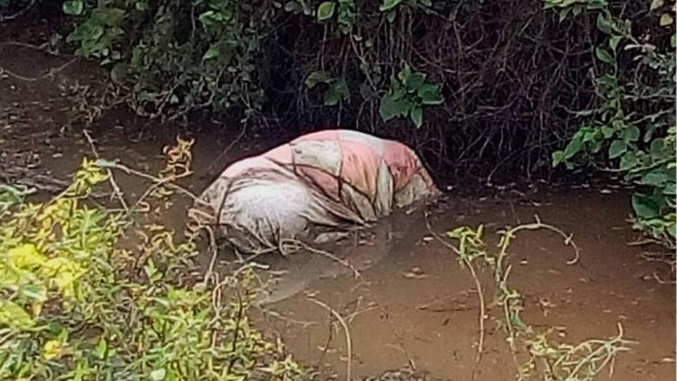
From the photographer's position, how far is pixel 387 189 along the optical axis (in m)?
5.06

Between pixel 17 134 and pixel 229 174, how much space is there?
1.61 meters

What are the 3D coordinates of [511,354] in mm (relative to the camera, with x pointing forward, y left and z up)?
(3729, -502, -477)

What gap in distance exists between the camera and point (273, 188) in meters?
4.82

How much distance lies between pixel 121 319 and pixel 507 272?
1.63 meters

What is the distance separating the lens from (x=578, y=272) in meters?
4.38

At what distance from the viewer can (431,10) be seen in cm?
541

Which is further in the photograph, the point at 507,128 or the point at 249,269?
the point at 507,128

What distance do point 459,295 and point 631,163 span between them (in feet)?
3.20

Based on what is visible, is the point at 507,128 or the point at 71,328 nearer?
the point at 71,328

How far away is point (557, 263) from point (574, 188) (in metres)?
0.88

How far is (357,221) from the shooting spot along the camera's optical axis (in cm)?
491

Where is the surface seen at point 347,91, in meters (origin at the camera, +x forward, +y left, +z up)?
(5.72, -0.04, 0.44)

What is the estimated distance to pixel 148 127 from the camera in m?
6.18

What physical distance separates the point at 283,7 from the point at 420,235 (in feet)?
5.13

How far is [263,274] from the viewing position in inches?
174

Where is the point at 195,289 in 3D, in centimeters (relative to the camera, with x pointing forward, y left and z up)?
(315, 35, -24)

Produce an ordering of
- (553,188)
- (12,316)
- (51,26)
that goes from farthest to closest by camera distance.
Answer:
(51,26), (553,188), (12,316)

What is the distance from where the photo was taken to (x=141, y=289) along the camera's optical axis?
3084 millimetres

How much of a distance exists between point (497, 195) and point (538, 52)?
65 centimetres

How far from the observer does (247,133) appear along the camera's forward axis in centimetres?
604

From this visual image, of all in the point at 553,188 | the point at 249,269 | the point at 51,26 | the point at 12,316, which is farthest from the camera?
the point at 51,26

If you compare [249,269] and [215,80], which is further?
[215,80]
